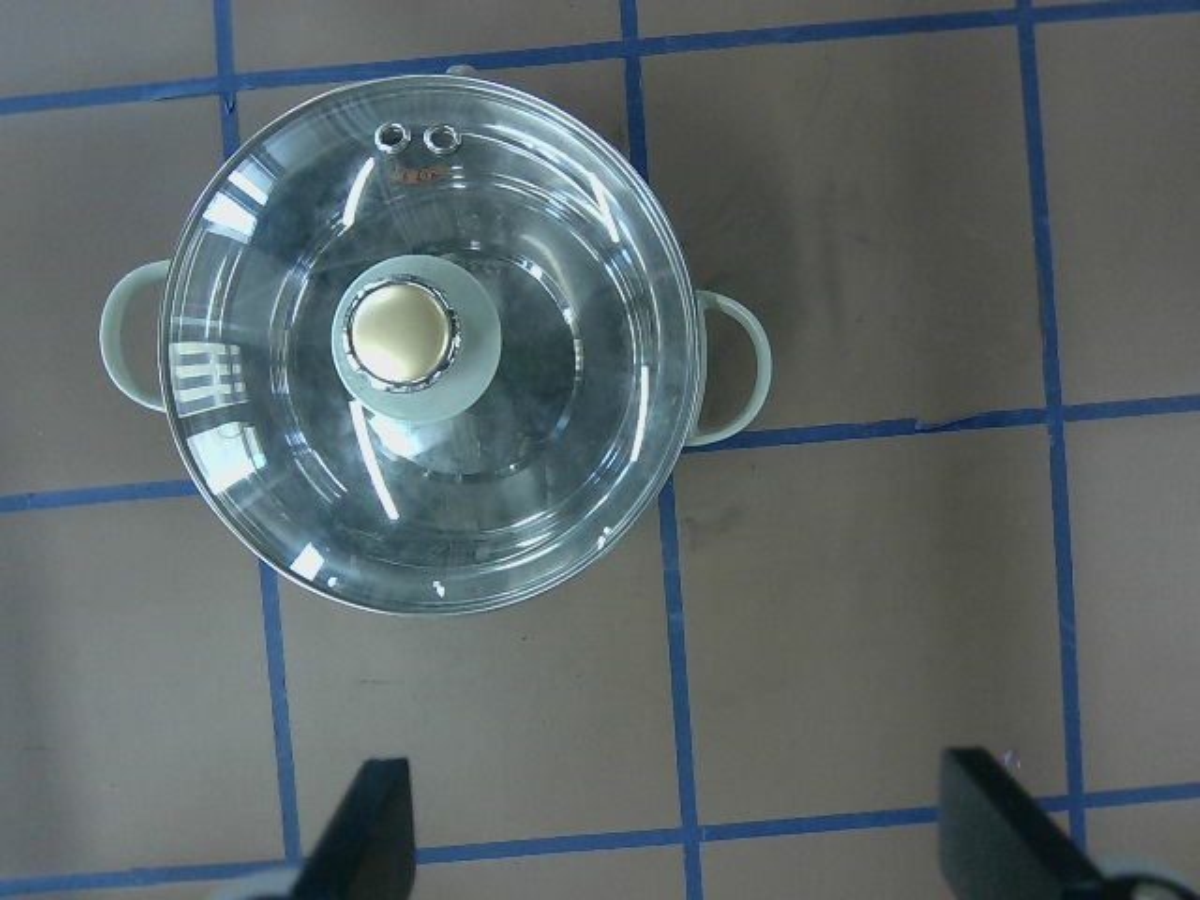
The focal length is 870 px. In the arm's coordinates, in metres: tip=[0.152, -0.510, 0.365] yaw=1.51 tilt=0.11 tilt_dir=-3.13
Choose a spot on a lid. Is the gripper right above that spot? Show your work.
Lid: at (432, 360)
Where the gripper would land: (632, 557)
Error right in the image ≈ -0.077 m
Error up in the image ≈ 0.096 m
Image right, in the arm's axes = (cos(yaw), sin(yaw)) = (cos(1.51), sin(1.51)) = (0.061, 0.998)
Image up, in the arm's axes = (-sin(yaw), cos(yaw)) = (-0.998, 0.061)
Move = error right · image right + error up · image up = -0.077 · (0.061, 0.998) + 0.096 · (-0.998, 0.061) = (-0.101, -0.071) m
Goal = tip + move = (0.152, -0.510) + (-0.101, -0.071) = (0.051, -0.581) m
Distance to move = √((-0.101)² + (-0.071)²) = 0.123 m
Lined up (within 0.02 m)? 0.123 ≥ 0.02, so no
